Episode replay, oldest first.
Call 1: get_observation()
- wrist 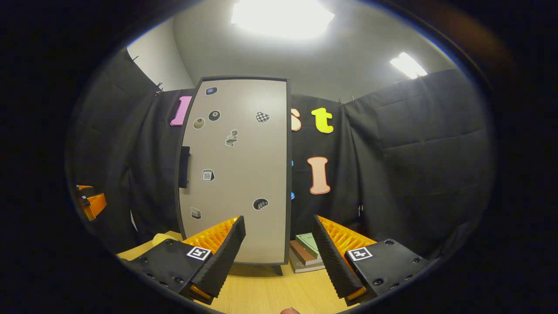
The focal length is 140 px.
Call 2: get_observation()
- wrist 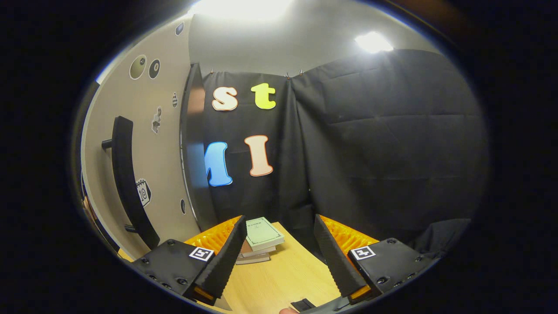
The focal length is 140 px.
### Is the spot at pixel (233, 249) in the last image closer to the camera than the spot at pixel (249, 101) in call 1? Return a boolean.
true

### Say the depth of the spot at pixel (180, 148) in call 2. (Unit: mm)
306 mm

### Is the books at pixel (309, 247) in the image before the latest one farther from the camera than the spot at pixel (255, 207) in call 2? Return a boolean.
false

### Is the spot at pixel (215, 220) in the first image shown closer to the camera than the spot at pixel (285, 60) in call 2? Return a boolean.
true

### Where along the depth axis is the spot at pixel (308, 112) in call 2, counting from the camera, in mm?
897 mm

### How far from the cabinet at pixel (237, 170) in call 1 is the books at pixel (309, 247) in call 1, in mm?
487 mm

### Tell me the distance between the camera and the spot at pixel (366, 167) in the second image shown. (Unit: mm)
612 mm

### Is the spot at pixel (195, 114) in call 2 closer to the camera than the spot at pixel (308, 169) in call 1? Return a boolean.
true

